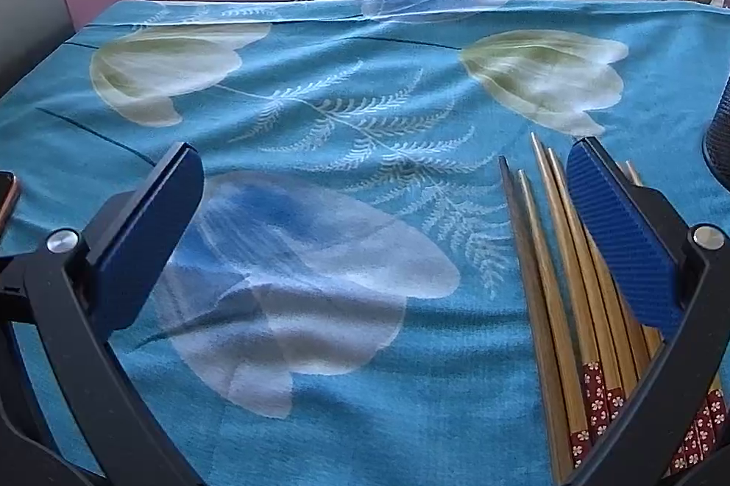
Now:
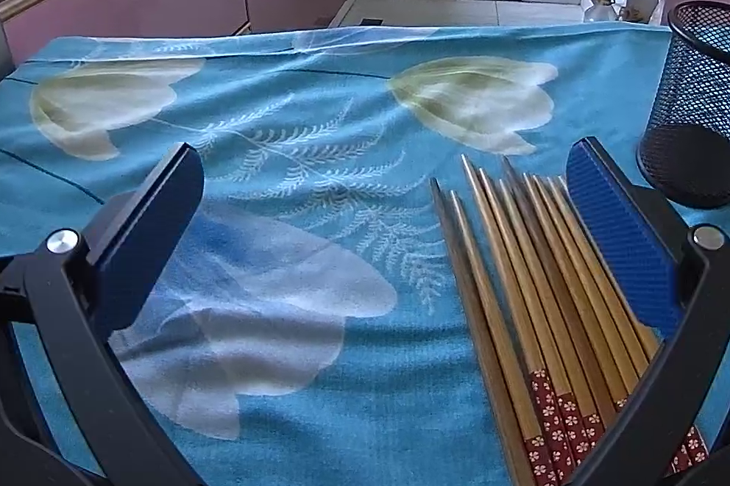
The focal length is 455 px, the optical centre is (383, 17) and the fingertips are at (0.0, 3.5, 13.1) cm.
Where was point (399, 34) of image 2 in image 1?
[469, 4]
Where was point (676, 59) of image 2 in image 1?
out of view
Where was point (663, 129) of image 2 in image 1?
out of view
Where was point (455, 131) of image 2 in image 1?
[526, 108]
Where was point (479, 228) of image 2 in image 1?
[545, 211]
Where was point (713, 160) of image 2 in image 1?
out of view
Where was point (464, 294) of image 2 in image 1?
[526, 279]
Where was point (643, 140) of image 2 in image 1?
[710, 129]
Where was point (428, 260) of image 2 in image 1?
[493, 242]
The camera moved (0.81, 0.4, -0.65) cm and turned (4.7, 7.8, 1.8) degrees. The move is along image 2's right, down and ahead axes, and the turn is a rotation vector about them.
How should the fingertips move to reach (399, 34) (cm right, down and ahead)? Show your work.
In image 1: (469, 4)
Lens distortion: small
With the camera's turn undone = (469, 4) rotated by (-4.7, -7.8, -1.8) degrees = (406, 40)
Parallax in x = 406 - 399 = 7 px, too small to triangulate
Depth: about 39.9 cm
Right of the camera = (x - centre x) * depth / focal length = (399 - 383) * 39.9 / 455 = 1.4 cm
Down from the camera = (y - centre y) * depth / focal length = (34 - 17) * 39.9 / 455 = 1.5 cm
From the fingertips = (right, down, depth) - fingertips = (1.4, 1.5, 39.9) - (0.0, 3.5, 13.1) = (1.4, -2.0, 26.8) cm
Would the fingertips close on that exact spot? no
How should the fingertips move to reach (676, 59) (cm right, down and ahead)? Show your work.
In image 1: out of view, so can't triangulate
Depth: about 21.2 cm
Right of the camera: about 16.1 cm
Down from the camera: about 2.4 cm
From the fingertips = (right, down, depth) - fingertips = (16.1, 2.4, 21.2) - (0.0, 3.5, 13.1) = (16.1, -1.1, 8.1) cm
Would the fingertips close on that exact spot? no
